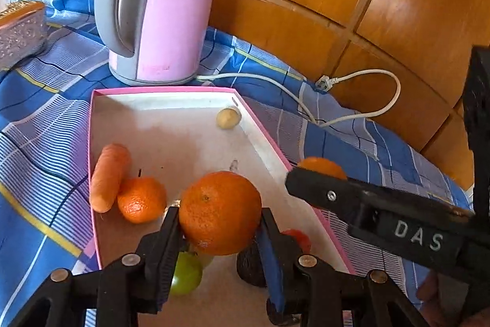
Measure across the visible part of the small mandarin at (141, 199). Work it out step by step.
Real size ≈ 3.5 cm
Edge pixels: (141, 176), (141, 224)
Apparent size = 224 − 176 = 48 px
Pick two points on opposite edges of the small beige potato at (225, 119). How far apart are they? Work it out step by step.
Real size ≈ 3.1 cm
Edge pixels: (216, 119), (240, 119)
Apparent size = 240 − 216 = 24 px
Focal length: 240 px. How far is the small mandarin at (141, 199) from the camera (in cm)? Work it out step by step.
Distance = focal length × real size / apparent size = 240 × 3.5 / 48 = 17.5 cm
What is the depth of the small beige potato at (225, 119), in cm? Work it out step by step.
Distance = focal length × real size / apparent size = 240 × 3.1 / 24 = 31.0 cm
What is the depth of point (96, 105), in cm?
24.7
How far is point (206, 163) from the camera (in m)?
0.252
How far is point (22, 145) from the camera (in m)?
0.192
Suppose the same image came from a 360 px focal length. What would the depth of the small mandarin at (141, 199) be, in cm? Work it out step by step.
Distance = focal length × real size / apparent size = 360 × 3.5 / 48 = 26.2 cm
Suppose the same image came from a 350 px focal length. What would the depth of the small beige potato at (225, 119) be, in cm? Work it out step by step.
Distance = focal length × real size / apparent size = 350 × 3.1 / 24 = 45.2 cm
